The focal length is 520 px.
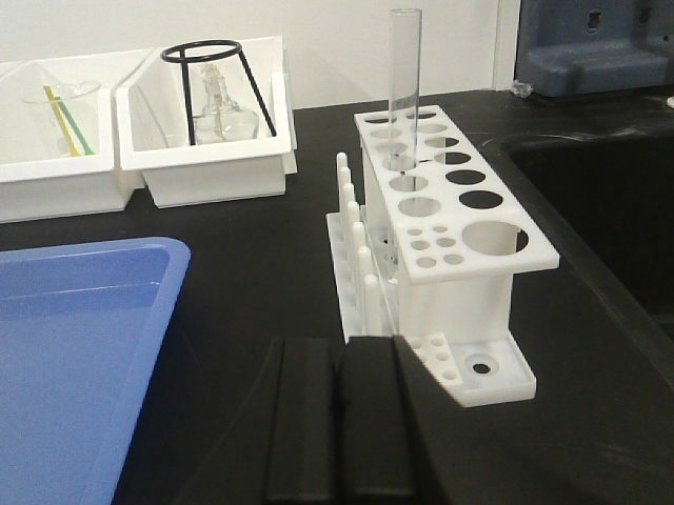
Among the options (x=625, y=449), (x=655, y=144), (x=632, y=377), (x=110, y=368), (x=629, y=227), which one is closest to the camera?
(x=625, y=449)

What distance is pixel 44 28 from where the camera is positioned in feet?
2.23

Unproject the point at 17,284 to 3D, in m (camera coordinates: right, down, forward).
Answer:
(-0.245, 0.036, 0.403)

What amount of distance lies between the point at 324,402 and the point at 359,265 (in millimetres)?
209

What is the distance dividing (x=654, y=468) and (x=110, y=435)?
25.9 cm

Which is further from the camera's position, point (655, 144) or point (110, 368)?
point (655, 144)

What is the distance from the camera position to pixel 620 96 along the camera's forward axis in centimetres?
66.4

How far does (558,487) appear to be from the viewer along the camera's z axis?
2.59 inches

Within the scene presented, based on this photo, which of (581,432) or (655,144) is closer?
(581,432)

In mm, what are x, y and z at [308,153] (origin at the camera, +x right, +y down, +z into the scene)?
(-34, -99, 610)

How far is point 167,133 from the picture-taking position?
59.5 centimetres

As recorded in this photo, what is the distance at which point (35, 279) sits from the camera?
0.40 meters

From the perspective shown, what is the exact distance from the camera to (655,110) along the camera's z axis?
2.040 ft

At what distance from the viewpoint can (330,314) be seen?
36.3 centimetres

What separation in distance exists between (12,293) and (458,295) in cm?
33.7

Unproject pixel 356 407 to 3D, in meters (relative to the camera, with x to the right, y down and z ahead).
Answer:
(0.003, 0.029, 0.089)

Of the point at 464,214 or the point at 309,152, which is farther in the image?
the point at 309,152

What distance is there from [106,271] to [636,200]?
1.882 ft

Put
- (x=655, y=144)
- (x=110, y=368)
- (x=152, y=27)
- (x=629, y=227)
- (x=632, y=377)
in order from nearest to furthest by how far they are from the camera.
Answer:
(x=632, y=377)
(x=110, y=368)
(x=655, y=144)
(x=629, y=227)
(x=152, y=27)

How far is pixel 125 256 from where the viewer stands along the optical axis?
15.72 inches

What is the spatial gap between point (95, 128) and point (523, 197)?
43.9cm

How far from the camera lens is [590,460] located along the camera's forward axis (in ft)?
0.84

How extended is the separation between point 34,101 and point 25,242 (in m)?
0.14
